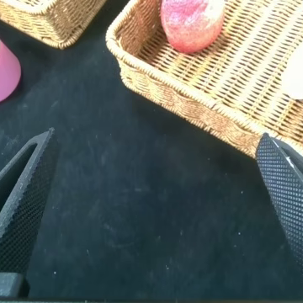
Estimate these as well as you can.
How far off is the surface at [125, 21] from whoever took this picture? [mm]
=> Around 277mm.
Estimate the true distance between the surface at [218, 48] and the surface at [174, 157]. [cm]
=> Around 13.9cm.
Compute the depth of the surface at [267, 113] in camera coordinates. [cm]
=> Around 29.4cm.
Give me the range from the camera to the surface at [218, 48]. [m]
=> Around 0.322m.
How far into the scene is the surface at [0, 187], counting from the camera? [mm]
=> Around 87mm.
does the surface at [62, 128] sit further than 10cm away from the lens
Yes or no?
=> Yes.
